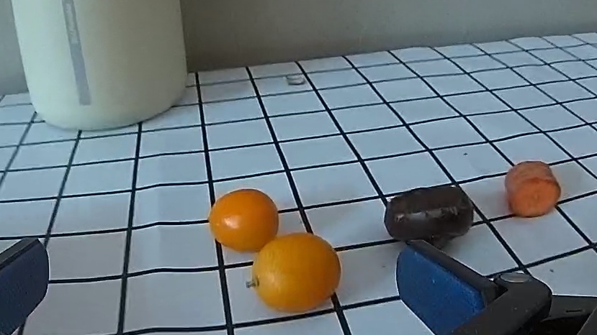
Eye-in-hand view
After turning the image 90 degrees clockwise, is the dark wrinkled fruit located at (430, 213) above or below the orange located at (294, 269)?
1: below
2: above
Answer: 1
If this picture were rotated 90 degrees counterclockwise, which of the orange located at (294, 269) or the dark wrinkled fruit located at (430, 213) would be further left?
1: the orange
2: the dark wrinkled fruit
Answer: 2
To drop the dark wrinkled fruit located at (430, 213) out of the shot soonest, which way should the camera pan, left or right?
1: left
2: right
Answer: 1
